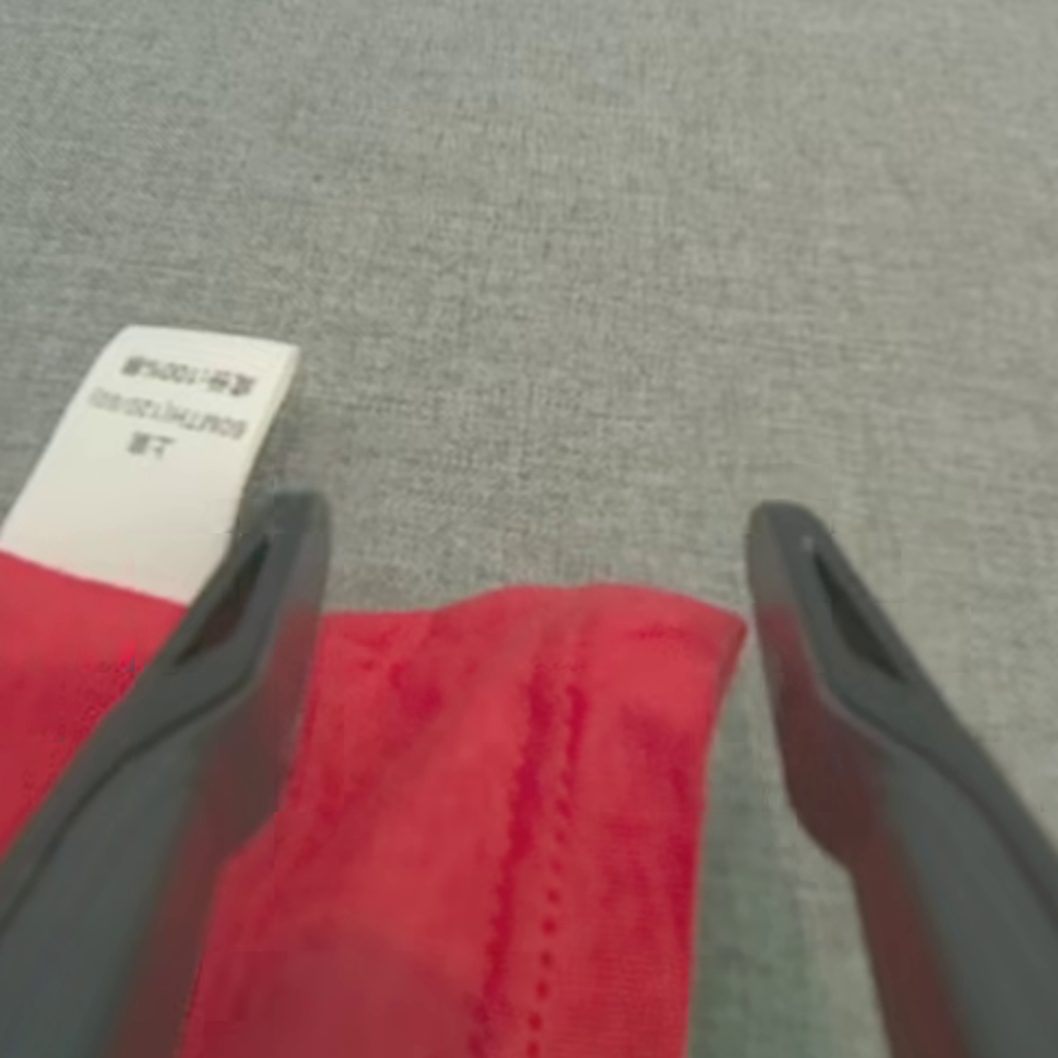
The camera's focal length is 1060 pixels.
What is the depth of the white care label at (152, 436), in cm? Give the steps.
Actual size ≈ 3.0 cm
Opposite edges: (96, 580), (194, 331)
Size in pixels = sqrt((194 - 96)^2 + (580 - 331)^2) = 268 px
Distance = focal length * actual size / size in pixels = 1060 * 3.0 / 268 = 11.9 cm
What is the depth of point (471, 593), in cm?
12.3
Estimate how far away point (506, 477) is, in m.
0.13
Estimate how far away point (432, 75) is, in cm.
17.7
